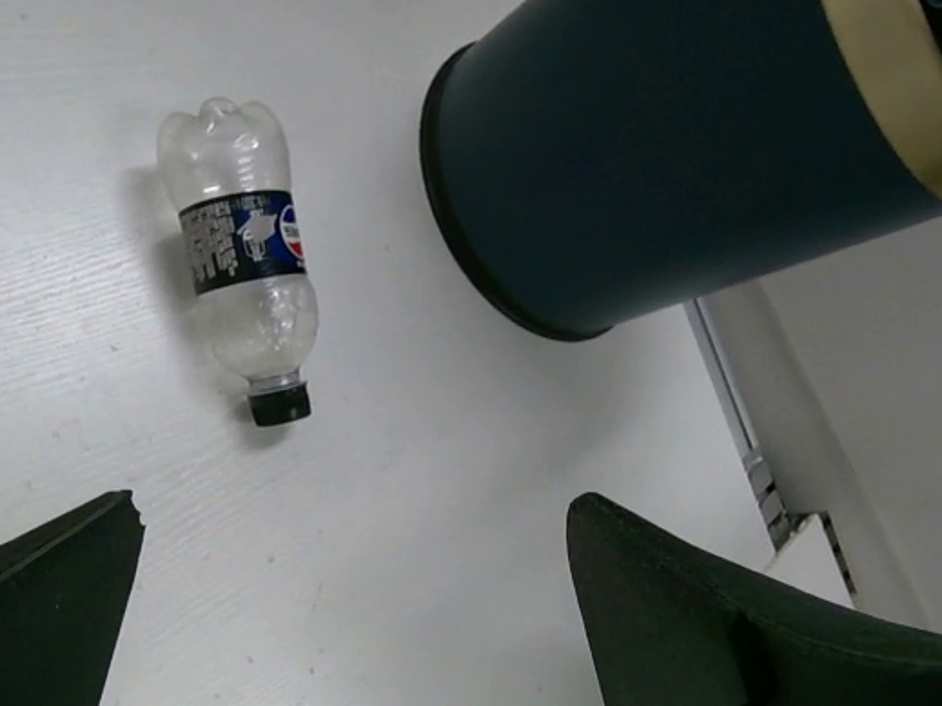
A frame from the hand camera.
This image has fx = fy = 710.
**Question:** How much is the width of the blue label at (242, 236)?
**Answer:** 5.3 centimetres

